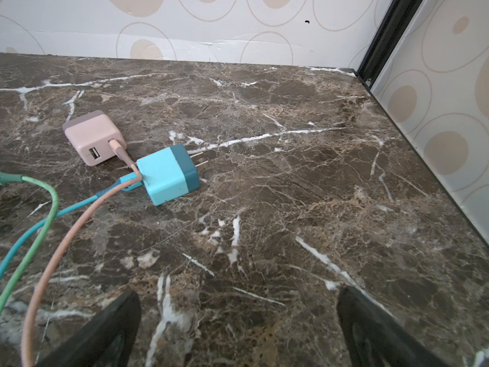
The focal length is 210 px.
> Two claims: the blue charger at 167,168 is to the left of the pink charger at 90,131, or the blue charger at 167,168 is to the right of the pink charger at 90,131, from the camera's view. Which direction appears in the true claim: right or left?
right
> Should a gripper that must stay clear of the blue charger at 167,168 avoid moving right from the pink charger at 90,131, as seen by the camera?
yes
